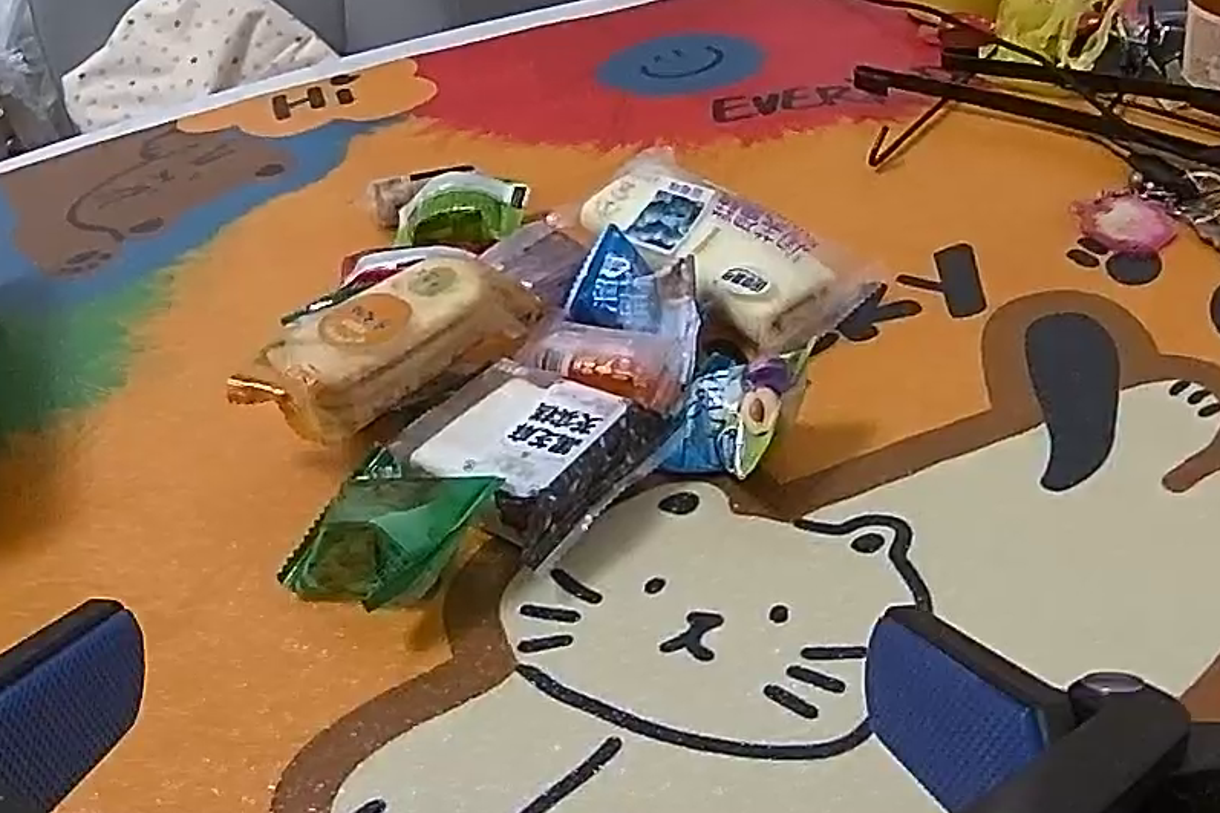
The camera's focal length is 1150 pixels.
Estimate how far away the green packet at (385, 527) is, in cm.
35.1
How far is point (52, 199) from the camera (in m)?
0.65
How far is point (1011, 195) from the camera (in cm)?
47.1
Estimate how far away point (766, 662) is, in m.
0.30
